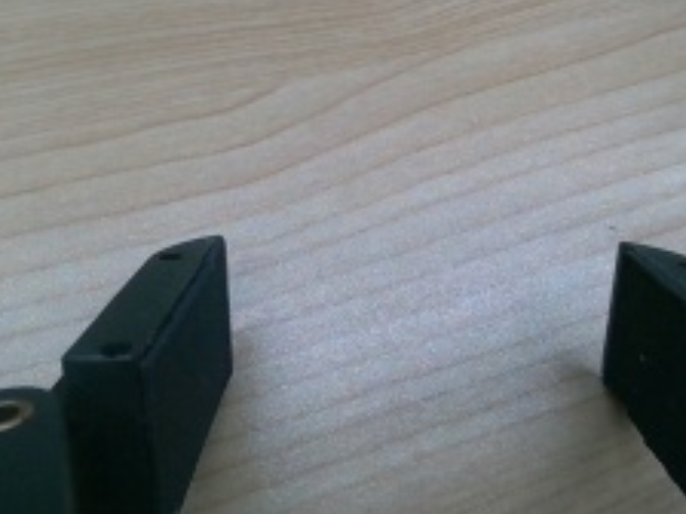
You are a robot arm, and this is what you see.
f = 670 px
Would the spot at pixel (356, 466) be farther from the viewpoint than the spot at pixel (479, 154)?
[1] No [2] Yes
-> 1
which is deeper the spot at pixel (442, 304) or the spot at pixel (344, 90)
[1] the spot at pixel (344, 90) [2] the spot at pixel (442, 304)
-> 1
For this image, determine the depth of the spot at pixel (105, 497).
[1] 4 inches [2] 3 inches [3] 2 inches [4] 1 inch
-> 2
From this vantage point, how far off is the spot at pixel (375, 50)?
[1] 6 inches [2] 3 inches
-> 1
